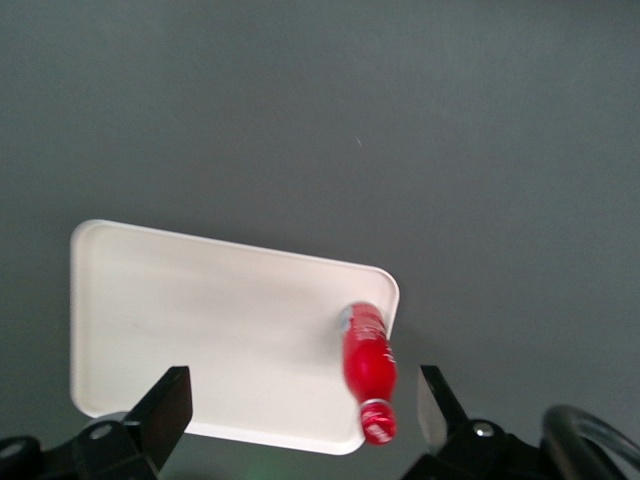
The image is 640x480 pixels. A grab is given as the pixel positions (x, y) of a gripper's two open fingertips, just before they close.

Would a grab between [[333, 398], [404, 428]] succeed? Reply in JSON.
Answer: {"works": true}

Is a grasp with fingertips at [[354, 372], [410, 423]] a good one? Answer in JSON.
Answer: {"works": true}

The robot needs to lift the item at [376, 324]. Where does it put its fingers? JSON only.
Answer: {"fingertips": [[348, 398], [401, 403]]}

